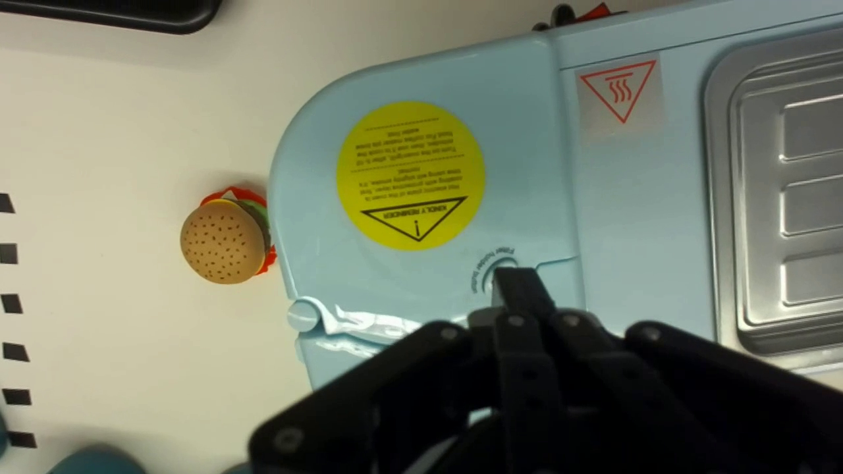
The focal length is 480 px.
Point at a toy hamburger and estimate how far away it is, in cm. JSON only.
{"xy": [223, 242], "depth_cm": 37.2}
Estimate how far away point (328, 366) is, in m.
0.24
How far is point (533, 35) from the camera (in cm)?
19.8
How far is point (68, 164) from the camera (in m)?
0.42
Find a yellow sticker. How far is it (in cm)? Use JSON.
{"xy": [411, 174], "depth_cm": 21.0}
